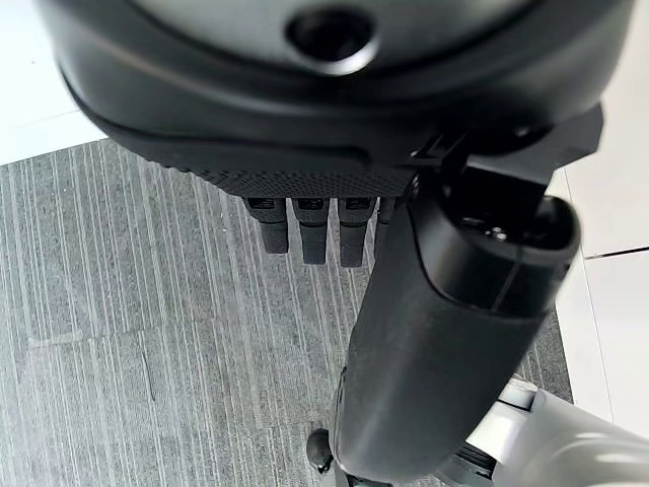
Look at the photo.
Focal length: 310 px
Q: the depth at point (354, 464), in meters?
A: 0.105 m
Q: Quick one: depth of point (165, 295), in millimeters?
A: 602 mm
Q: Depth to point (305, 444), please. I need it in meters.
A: 0.571 m
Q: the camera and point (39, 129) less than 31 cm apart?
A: no
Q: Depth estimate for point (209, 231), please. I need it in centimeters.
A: 59.9 cm
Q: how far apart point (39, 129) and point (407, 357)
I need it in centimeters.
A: 83.4 cm
